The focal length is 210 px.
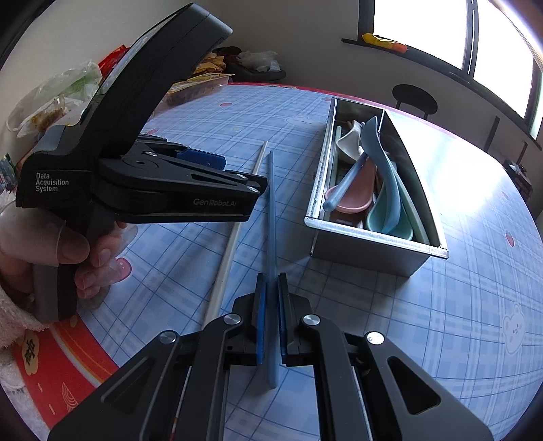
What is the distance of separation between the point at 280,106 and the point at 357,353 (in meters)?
0.41

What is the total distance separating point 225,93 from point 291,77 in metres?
0.84

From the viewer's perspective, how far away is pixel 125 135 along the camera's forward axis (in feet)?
0.20

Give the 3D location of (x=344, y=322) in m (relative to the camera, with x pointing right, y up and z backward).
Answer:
(0.046, -0.060, -0.114)

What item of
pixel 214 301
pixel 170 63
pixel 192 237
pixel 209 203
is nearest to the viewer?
pixel 170 63

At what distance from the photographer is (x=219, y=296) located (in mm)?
127

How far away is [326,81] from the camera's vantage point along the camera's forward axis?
970mm

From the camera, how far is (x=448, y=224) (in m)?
0.16

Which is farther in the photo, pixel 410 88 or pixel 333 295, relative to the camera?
pixel 410 88

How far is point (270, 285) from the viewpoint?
129mm

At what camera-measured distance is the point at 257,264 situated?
143mm

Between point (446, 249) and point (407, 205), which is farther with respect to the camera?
point (407, 205)

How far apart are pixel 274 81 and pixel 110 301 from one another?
135.1 cm

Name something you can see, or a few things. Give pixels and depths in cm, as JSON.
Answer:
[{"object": "blue chopstick", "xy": [271, 203], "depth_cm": 18.0}, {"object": "beige chopstick", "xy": [230, 250], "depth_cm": 15.0}]

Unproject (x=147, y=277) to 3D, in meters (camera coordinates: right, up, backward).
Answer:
(-0.093, -0.039, -0.135)

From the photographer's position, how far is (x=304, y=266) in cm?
14.1

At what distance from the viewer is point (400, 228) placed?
12.8cm

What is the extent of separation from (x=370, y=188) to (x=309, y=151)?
101 millimetres
